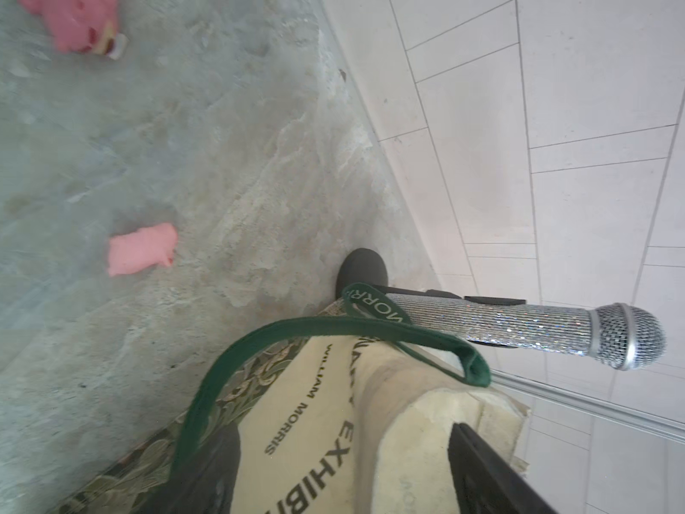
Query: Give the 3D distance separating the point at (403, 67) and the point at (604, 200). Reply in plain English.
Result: That's roughly 12.9 inches.
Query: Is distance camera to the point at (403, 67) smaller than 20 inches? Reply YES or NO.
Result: YES
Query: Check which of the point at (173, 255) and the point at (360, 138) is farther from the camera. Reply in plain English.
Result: My answer is the point at (360, 138).
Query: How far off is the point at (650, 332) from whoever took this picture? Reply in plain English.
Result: Approximately 8.6 inches.
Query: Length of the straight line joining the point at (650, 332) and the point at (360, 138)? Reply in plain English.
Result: Roughly 14.3 inches in a straight line.
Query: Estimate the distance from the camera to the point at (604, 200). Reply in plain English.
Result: About 15.3 inches.
